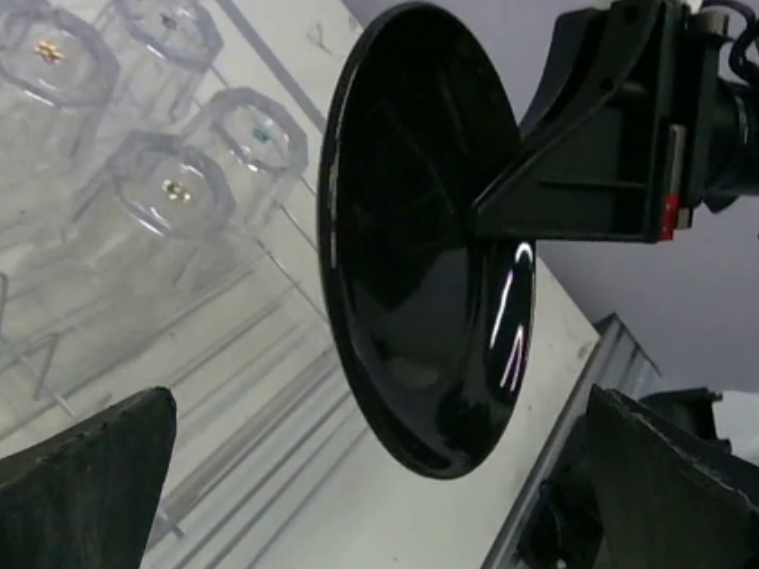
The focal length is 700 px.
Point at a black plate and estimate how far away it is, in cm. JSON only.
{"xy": [428, 303], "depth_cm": 25.2}
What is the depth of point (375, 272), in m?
0.224
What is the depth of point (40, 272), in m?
0.401
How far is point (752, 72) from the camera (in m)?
0.333
